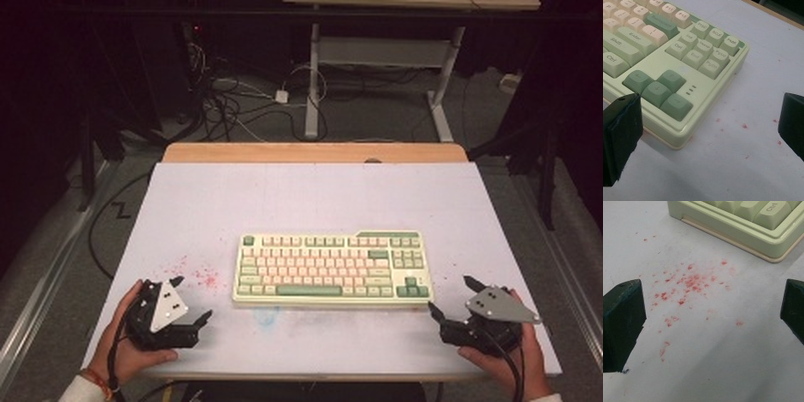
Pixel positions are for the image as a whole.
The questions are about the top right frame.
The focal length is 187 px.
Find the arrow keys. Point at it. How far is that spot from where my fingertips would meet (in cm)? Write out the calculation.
Where the fingertips would meet: pixel (710, 109), depth ≈ 11.2 cm
Arrow keys: pixel (658, 92), depth ≈ 14.2 cm
Forward = object depth − fingertip depth = 14.2 − 11.2 = 3.0 cm
Right of the fingertips ≈ -3.8 cm
Down from the fingertips ≈ -1.1 cm
Distance = √(forward² + right² + down²) = √(3.0² + (-3.8)² + (-1.1)²) = 5.0 cm
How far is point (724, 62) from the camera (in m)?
0.186
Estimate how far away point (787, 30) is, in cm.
36.5
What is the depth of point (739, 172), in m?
0.150
